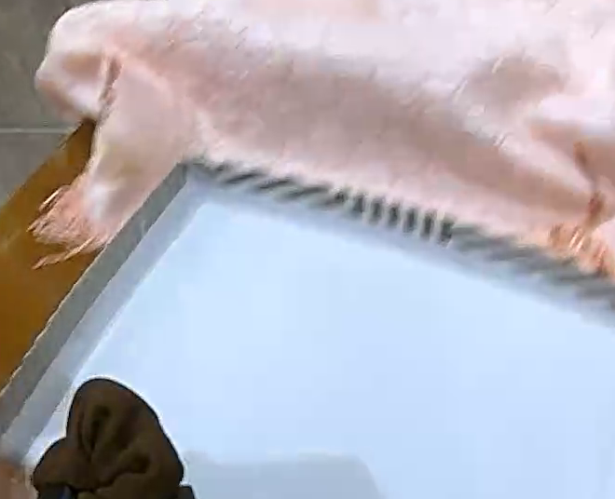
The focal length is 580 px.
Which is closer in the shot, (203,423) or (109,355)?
(203,423)

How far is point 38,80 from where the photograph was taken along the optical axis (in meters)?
0.430

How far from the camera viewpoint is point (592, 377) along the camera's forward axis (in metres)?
0.302

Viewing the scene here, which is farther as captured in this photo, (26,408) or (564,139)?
(564,139)

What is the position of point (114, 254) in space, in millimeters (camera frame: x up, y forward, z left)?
(-2, 326, 114)

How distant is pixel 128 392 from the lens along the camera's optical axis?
115 millimetres

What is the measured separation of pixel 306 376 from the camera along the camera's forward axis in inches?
11.89

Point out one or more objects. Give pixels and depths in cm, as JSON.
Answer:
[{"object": "brown scrunchie", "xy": [114, 453], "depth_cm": 10.5}]

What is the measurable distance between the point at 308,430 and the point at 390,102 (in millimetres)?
210

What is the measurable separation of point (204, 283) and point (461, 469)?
187mm

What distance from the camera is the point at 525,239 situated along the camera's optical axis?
0.382 metres

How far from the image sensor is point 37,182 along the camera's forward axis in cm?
44.5

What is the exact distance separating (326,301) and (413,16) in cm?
21.0

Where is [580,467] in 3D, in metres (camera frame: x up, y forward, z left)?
(-0.102, 0.266, -0.154)

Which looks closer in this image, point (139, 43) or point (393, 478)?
point (393, 478)

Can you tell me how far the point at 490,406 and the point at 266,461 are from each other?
0.125 m

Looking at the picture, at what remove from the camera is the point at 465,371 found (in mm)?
305

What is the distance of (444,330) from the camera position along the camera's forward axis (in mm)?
323
